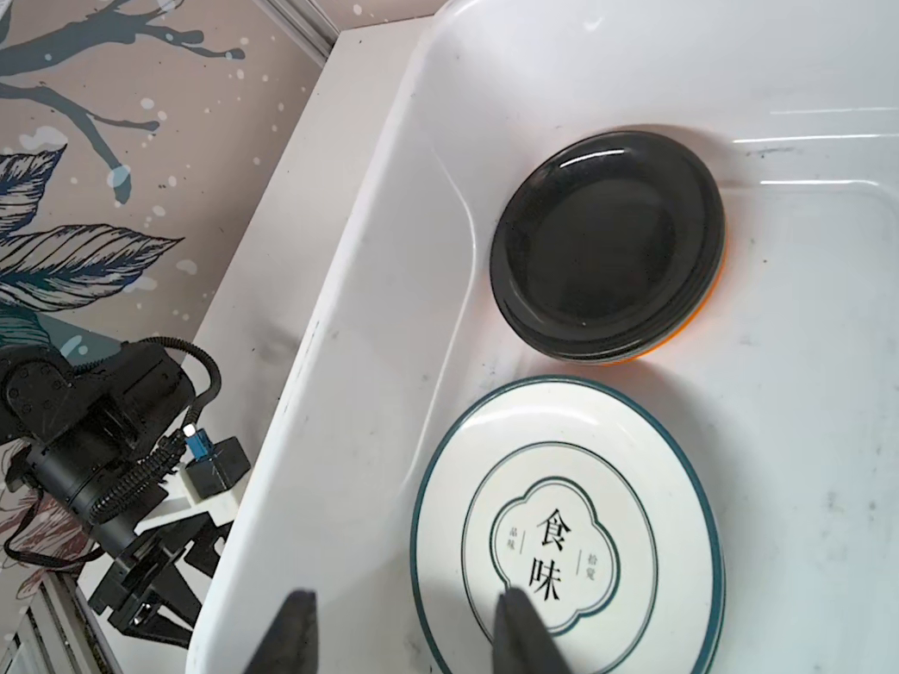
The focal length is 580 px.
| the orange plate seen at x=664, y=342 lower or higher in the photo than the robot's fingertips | Higher. |
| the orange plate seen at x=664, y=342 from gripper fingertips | 11 in. |
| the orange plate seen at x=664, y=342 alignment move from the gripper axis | Right by 6 in, down by 4 in. |
